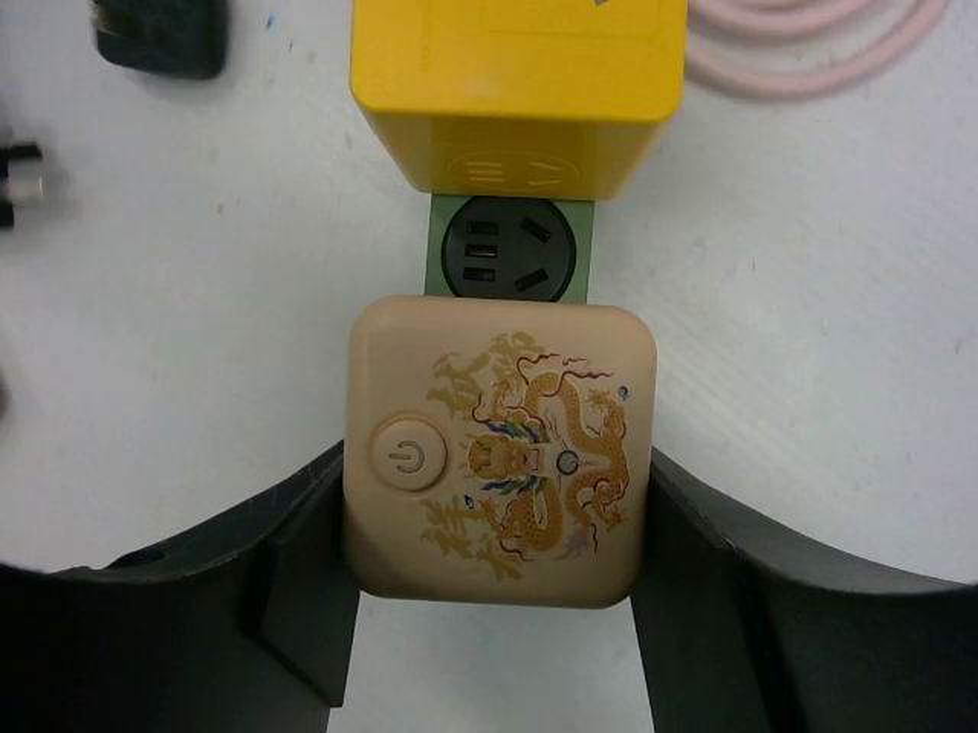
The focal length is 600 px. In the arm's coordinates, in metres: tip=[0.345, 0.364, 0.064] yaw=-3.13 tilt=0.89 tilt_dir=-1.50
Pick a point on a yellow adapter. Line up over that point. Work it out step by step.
Yellow adapter: at (494, 98)
Spot straight below the gripper: (495, 448)
Gap right in the picture ≈ 0.004 m
Gap up in the picture ≈ 0.068 m
Picture right, in the arm's axes = (cos(yaw), sin(yaw)) = (cos(-3.13), sin(-3.13)) = (-1.000, -0.012)
Picture up, in the arm's axes = (-sin(yaw), cos(yaw)) = (0.012, -1.000)
Move = gap right × picture right + gap up × picture up = 0.004 × (-1.000, -0.012) + 0.068 × (0.012, -1.000) = (-0.003, -0.068) m
New position = tip + move = (0.345, 0.364) + (-0.003, -0.068) = (0.342, 0.296) m
Length of the move = √((-0.003)² + (-0.068)²) = 0.068 m
Lined up to begin with (within 0.02 m)? 0.068 ≥ 0.02, so no
